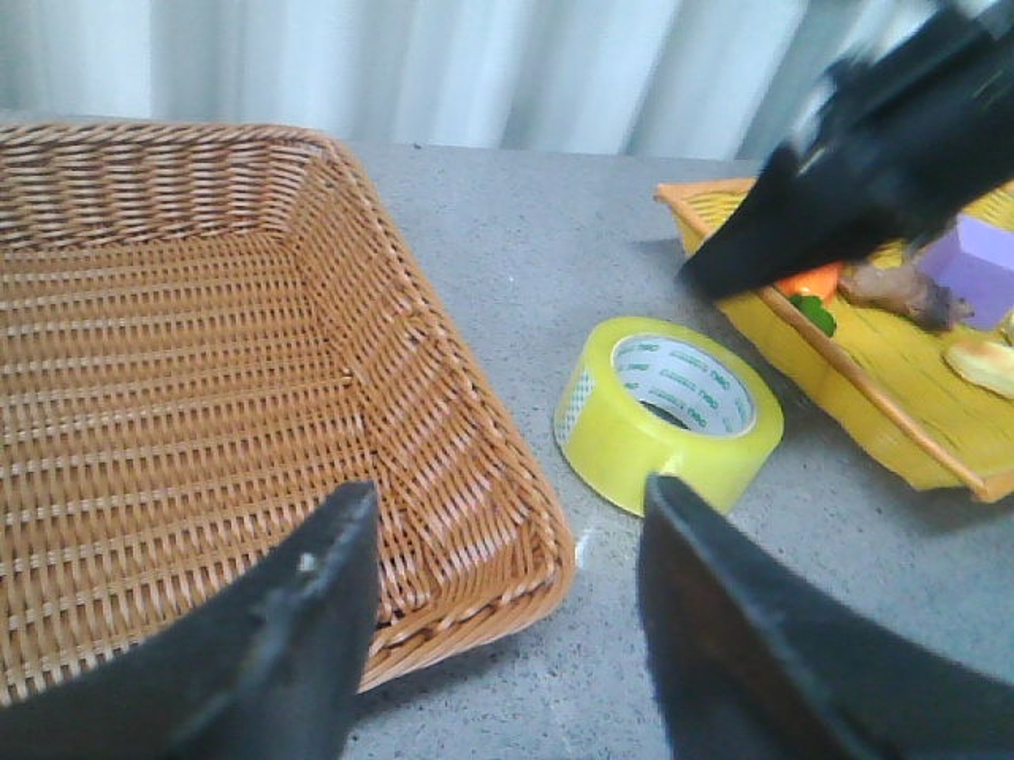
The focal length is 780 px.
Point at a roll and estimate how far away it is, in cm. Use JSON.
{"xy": [663, 399], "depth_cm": 46.0}
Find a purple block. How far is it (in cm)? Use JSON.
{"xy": [970, 260], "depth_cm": 58.3}
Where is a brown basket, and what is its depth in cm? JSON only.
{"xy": [233, 344], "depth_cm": 38.9}
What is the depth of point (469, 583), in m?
0.302
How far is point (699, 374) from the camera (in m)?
0.439
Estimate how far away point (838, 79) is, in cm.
29.8
